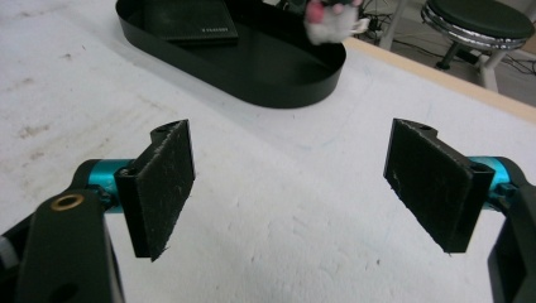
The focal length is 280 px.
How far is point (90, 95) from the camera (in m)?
0.268
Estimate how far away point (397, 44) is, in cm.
175.4
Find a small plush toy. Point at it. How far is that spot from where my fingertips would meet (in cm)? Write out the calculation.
Where the fingertips would meet: pixel (289, 167), depth: about 11.2 cm
Small plush toy: pixel (330, 14), depth: about 29.2 cm
Forward = object depth - fingertip depth = 29.2 - 11.2 = 18.0 cm
Right of the fingertips: about 5.8 cm
Down from the fingertips: about -15.3 cm
Total distance = sqrt(forward^2 + right^2 + down^2) = sqrt(18.0^2 + 5.8^2 + (-15.3)^2) = 24.3 cm
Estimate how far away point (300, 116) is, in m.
0.277
